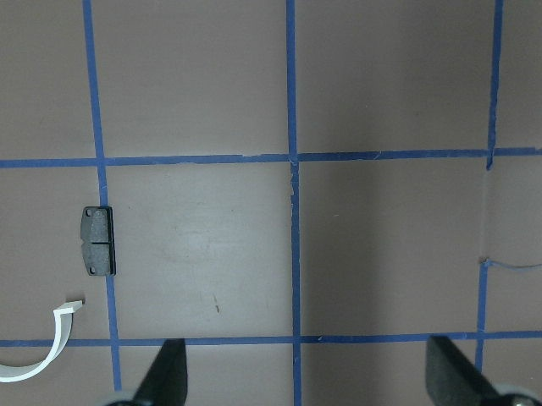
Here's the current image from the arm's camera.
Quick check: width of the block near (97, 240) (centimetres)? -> 4.0 centimetres
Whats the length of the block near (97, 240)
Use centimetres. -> 8.9 centimetres
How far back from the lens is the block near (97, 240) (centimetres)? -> 49.5 centimetres
